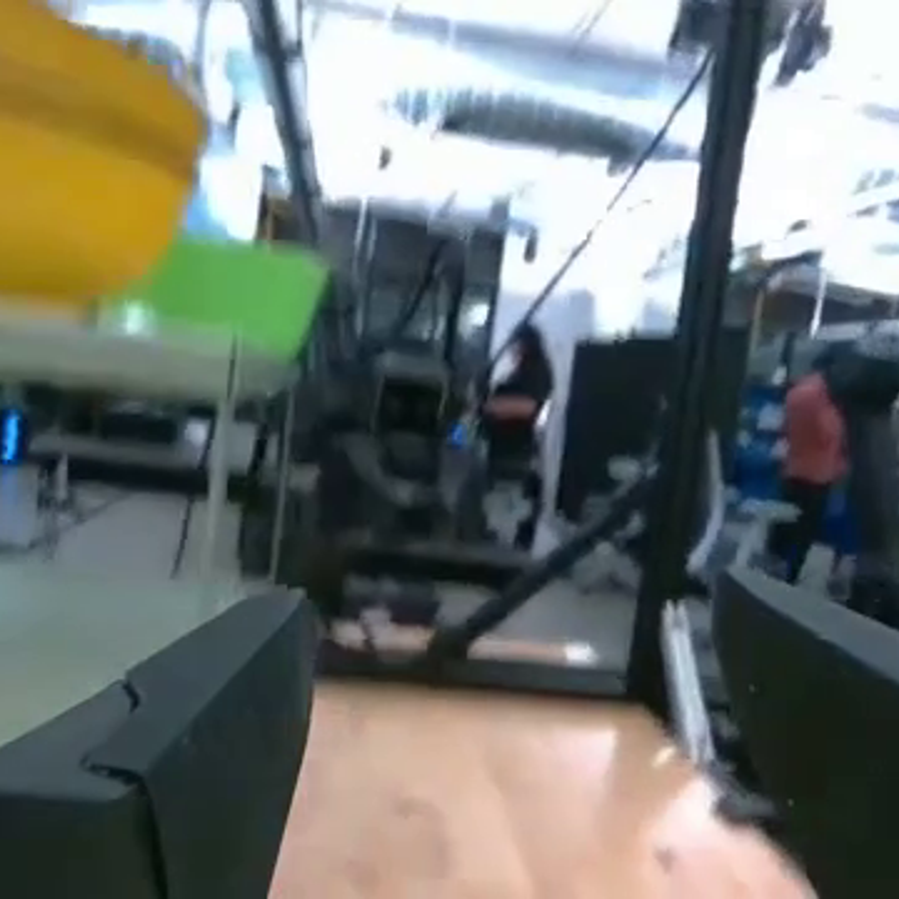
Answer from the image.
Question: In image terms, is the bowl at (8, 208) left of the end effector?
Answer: Yes.

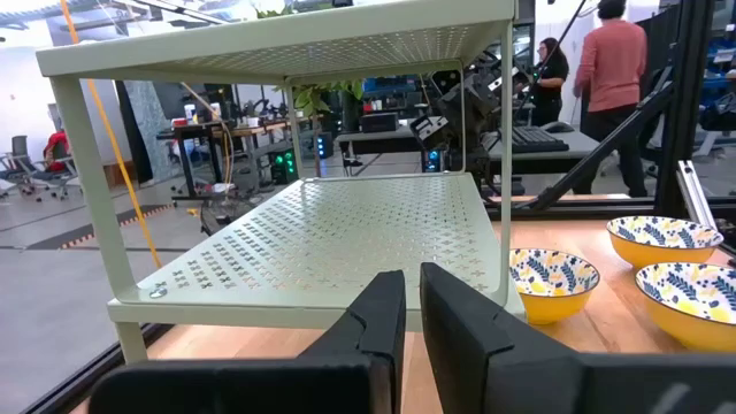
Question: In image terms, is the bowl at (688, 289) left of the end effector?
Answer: No.

